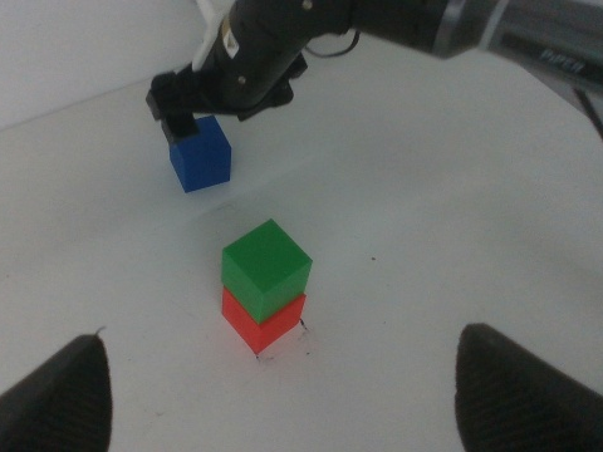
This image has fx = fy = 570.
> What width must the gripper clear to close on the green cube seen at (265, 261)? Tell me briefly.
Around 6.6 cm, I'd say.
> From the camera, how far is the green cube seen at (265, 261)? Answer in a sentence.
It's roughly 42.6 cm from the lens.
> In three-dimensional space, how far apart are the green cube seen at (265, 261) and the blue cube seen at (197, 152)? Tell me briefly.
roughly 17.6 cm
